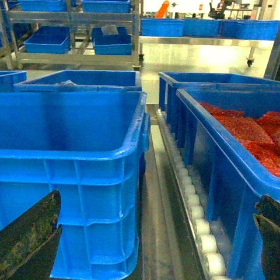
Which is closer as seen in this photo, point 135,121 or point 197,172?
point 135,121

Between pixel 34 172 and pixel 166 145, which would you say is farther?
pixel 166 145

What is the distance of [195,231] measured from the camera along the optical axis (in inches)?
14.76

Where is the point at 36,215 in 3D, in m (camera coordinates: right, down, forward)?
(-0.036, 0.027, 0.081)

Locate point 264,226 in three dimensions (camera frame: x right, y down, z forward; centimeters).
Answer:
(4.9, 3.4, 9.4)

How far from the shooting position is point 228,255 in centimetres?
31.4

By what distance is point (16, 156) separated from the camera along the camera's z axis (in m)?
0.202

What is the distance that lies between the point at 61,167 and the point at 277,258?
17.4cm

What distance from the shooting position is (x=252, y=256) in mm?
244

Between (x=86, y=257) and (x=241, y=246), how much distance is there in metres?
0.171

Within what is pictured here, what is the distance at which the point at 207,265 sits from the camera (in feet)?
1.022

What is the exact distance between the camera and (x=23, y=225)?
7.6 cm

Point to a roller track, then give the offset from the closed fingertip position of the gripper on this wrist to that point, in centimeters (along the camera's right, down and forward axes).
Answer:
(193,204), offset (9.2, 9.4, 33.4)

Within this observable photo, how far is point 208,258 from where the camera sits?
0.315 metres

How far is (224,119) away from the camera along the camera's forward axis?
577 millimetres

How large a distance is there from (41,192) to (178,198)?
1.091ft

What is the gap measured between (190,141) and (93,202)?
35.4 cm

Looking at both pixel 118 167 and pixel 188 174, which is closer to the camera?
pixel 118 167
